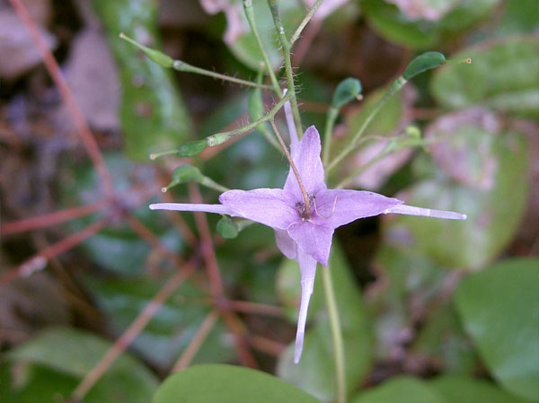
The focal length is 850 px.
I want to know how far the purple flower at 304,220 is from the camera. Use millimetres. 102 millimetres
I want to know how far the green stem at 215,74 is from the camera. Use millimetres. 107 millimetres
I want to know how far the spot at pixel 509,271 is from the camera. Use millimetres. 157 millimetres
